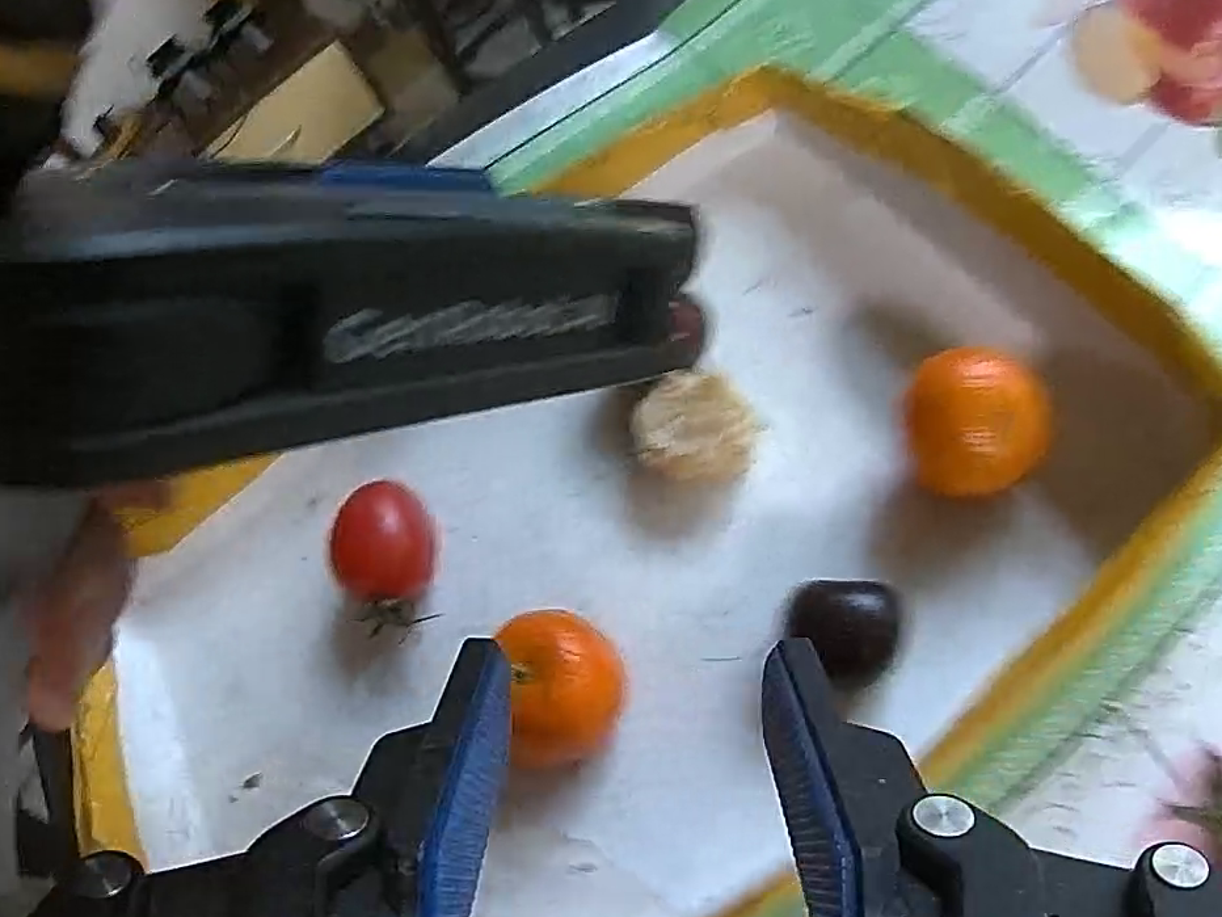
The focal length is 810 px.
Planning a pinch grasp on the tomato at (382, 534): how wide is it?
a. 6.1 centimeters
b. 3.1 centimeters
b
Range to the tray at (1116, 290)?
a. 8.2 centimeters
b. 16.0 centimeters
b
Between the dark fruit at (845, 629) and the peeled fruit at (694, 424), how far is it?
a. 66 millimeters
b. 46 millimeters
a
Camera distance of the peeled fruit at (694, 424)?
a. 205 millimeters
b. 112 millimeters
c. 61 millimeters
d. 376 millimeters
a
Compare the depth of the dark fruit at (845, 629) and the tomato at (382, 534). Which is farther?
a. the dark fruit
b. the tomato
b
